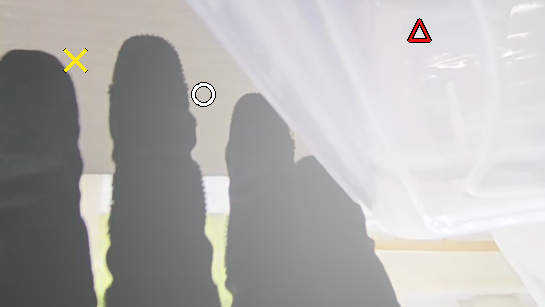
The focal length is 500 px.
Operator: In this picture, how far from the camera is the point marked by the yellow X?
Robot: 0.232 m
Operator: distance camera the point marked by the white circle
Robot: 0.280 m
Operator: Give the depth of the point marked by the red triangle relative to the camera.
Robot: 0.167 m
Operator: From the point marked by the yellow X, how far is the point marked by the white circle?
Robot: 0.074 m
